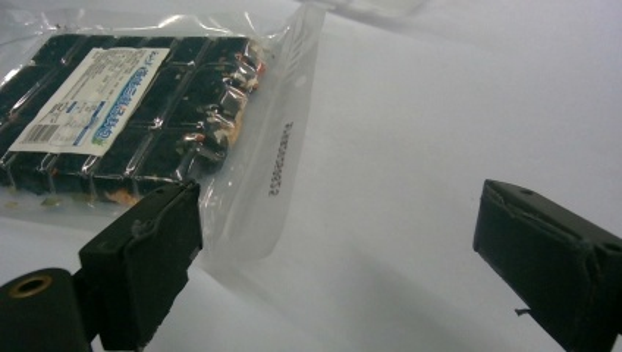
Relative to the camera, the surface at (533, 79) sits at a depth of 20.5cm.
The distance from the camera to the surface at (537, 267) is 7.0cm.
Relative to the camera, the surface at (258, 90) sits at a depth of 21.7cm.
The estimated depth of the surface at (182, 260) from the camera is 8.0cm.
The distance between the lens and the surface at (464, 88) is 20.5cm.
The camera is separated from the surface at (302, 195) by 17.0cm.
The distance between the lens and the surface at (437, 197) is 16.4cm.
